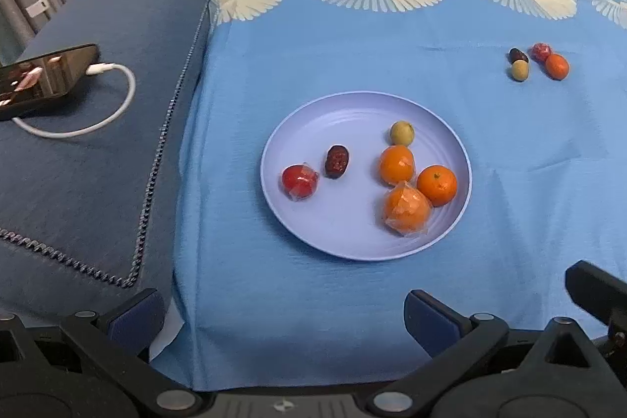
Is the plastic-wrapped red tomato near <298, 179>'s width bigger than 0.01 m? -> Yes
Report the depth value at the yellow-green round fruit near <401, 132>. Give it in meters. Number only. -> 0.36
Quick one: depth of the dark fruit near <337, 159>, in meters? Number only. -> 0.35
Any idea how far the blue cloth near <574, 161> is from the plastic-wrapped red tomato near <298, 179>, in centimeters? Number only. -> 32
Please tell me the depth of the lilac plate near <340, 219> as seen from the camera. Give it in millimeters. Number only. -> 334
